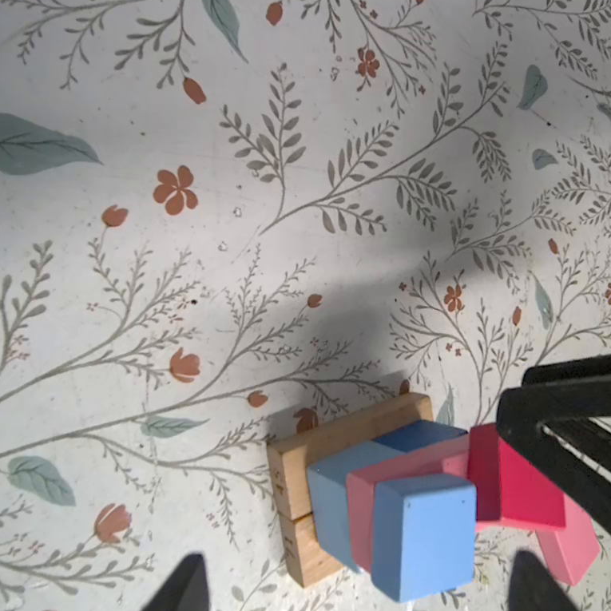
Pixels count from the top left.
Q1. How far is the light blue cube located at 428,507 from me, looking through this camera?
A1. Around 163 mm

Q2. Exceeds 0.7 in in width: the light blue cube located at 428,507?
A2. Yes

